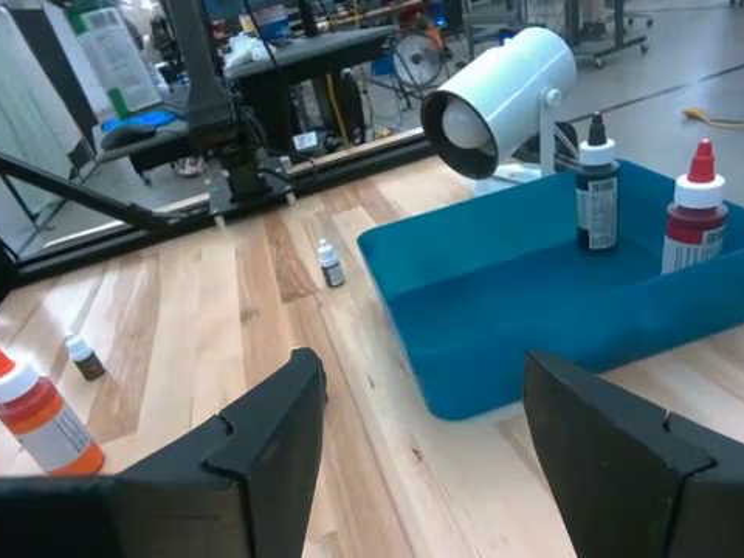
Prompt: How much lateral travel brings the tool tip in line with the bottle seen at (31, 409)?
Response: left by 23.0 cm

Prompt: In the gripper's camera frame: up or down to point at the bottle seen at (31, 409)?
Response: down

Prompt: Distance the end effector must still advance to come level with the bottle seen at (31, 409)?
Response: about 17.1 cm

